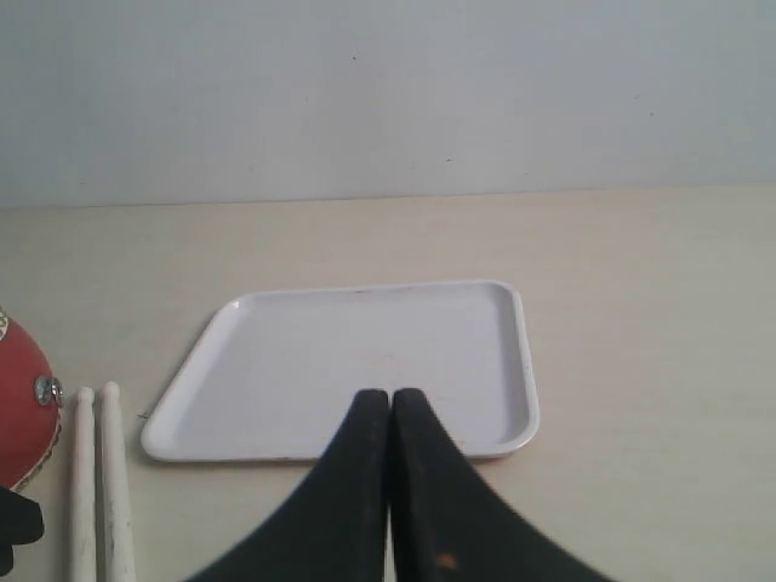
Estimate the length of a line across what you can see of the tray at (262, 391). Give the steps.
Actual span ≈ 26.2 cm
Edges: (177, 373), (530, 367)
Span in pixels = √((530 − 177)² + (373 − 367)²) = 353 px
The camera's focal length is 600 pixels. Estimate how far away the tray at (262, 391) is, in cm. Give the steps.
Distance from the camera = focal length × actual span ÷ span in pixels = 600 × 26.2 ÷ 353 = 44.5 cm
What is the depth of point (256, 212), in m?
0.736
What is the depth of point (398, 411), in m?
0.104
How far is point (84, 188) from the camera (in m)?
0.821
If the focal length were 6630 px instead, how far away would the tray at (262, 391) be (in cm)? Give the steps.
Distance from the camera = focal length × actual span ÷ span in pixels = 6630 × 26.2 ÷ 353 = 492.1 cm
